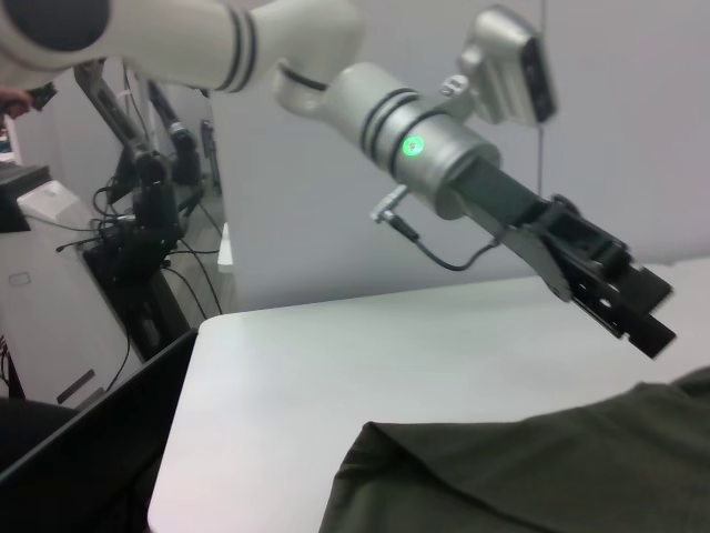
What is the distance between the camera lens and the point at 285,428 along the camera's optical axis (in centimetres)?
57.6

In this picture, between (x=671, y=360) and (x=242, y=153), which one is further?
(x=242, y=153)

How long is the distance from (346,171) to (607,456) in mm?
487

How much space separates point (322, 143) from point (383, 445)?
43.9 centimetres

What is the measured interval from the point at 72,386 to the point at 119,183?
2.182 ft

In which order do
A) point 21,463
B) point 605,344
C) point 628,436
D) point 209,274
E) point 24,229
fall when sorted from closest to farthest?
point 628,436 < point 21,463 < point 605,344 < point 24,229 < point 209,274

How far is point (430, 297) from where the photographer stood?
846 mm

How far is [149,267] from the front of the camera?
186.4 cm

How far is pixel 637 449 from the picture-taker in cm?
47.5

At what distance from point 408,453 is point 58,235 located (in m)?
1.555

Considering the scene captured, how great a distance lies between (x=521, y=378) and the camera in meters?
0.617

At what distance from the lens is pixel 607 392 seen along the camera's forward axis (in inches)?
22.68

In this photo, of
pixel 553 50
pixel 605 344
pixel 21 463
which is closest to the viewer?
pixel 21 463

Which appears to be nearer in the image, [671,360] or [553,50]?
[671,360]

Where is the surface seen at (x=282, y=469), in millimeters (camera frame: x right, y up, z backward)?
(-61, -154, -519)

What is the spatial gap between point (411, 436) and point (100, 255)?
152.3 centimetres

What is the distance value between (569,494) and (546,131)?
0.520 m

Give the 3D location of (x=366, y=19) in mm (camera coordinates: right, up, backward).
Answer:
(6, 289, -784)

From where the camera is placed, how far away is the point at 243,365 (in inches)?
27.78

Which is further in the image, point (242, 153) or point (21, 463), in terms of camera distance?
point (242, 153)

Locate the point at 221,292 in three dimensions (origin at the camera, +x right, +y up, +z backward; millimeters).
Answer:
(-442, -74, -2119)

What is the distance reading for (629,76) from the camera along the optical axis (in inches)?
32.70

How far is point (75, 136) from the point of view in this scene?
2.077 meters
